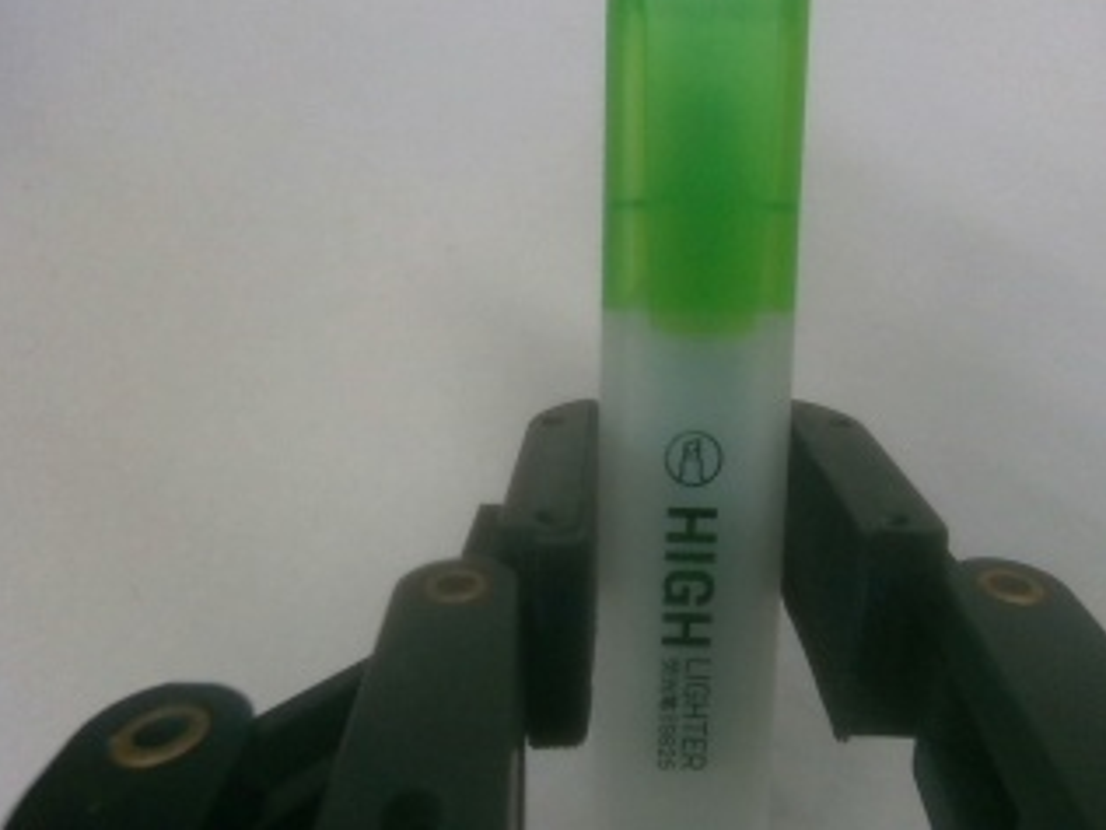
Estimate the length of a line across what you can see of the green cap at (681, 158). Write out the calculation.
True span ≈ 2.1 cm
Edges: (606, 157), (799, 162)
Apparent span = sqrt((799 - 606)^2 + (162 - 157)^2) = 193 px
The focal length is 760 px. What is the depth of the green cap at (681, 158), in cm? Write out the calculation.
Distance = focal length * true span / apparent span = 760 * 2.1 / 193 = 8.3 cm
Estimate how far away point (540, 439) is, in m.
0.094
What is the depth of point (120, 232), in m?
0.189
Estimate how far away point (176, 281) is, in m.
0.183
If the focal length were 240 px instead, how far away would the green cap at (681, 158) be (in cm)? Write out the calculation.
Distance = focal length * true span / apparent span = 240 * 2.1 / 193 = 2.6 cm
